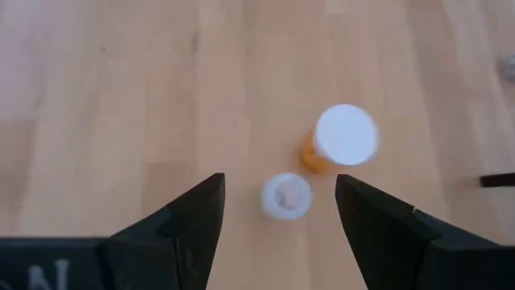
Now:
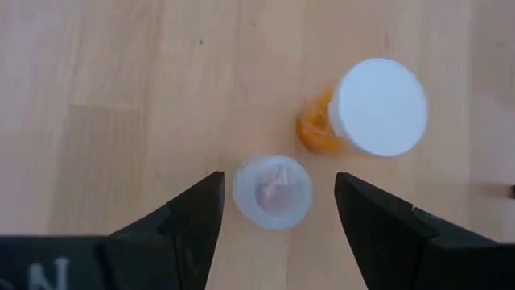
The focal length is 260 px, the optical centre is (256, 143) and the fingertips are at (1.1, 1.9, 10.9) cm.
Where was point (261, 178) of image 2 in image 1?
[278, 188]
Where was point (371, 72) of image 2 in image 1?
[335, 114]
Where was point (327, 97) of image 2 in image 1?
[312, 133]
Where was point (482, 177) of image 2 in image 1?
[452, 175]
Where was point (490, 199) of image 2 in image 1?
[465, 190]
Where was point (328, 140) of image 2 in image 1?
[318, 161]
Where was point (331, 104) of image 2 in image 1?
[313, 137]
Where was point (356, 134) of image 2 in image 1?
[332, 153]
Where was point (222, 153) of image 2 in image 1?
[249, 180]
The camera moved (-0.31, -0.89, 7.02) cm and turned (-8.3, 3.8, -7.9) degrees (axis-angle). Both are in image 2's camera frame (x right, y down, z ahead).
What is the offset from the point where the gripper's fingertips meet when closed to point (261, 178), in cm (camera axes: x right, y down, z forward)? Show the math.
Same point in image 1: (278, 188)
Lens distortion: small
Without the rotation = (278, 188) rotated by (8.3, -3.8, 7.9) degrees = (257, 151)
Parallax in y = 151 - 178 = -27 px
Pixels from centre = 151 - 143 = 8 px
Depth = (focal length · move down - pixels from centre · move ahead) / parallax = (260 · (-0.89) - 8 · 7.02) / (-27) = (-231.4 - 56.16) / (-27) = -287.56 / (-27) = 10.7 cm
Right of the camera = (x - centre x) · depth / focal length = (261 - 256) · 10.7 / 260 = 0.2 cm
Down from the camera = (y - centre y) · depth / focal length = (178 - 143) · 10.7 / 260 = 1.4 cm
From the fingertips = (right, down, depth) - fingertips = (0.2, 1.4, 10.7) - (1.1, 1.9, 10.9) = (-0.9, -0.5, -0.2) cm
Between the fingers? yes
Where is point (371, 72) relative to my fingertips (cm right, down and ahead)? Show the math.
Same point in image 1: (335, 114)
Lens distortion: small
Without the rotation = (335, 114) rotated by (8.3, -3.8, 7.9) degrees = (324, 86)
Parallax in x = 324 - 371 = -47 px
Pixels from centre = 324 - 256 = 68 px
Depth = (focal length · move right - pixels from centre · move ahead) / parallax = (260 · (-0.31) - 68 · 7.02) / (-47) = (-80.6 - 477.36) / (-47) = -557.96 / (-47) = 11.9 cm
Right of the camera = (x - centre x) · depth / focal length = (371 - 256) · 11.9 / 260 = 5.3 cm
Down from the camera = (y - centre y) · depth / focal length = (72 - 143) · 11.9 / 260 = -3.2 cm
From the fingertips = (right, down, depth) - fingertips = (5.3, -3.2, 11.9) - (1.1, 1.9, 10.9) = (4.2, -5.1, 1.0) cm
Between the fingers? no
